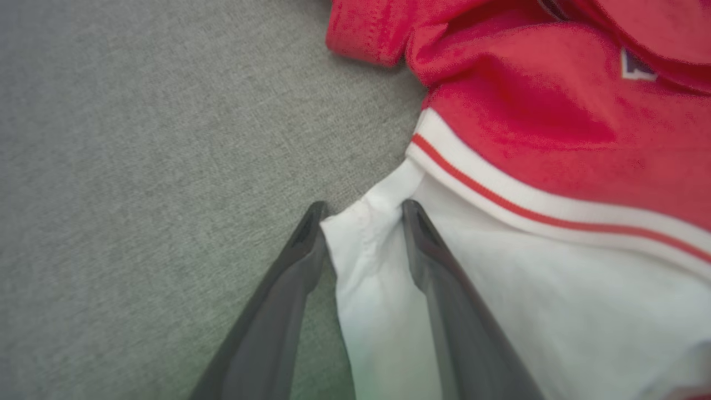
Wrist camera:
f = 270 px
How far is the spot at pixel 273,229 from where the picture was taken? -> 9.6 centimeters
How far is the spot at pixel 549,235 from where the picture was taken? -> 9.5 centimeters
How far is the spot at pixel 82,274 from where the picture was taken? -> 9.2 centimeters
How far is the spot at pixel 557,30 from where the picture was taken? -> 9.3 centimeters
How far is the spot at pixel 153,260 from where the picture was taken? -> 9.3 centimeters
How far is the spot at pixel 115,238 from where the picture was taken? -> 9.5 centimeters
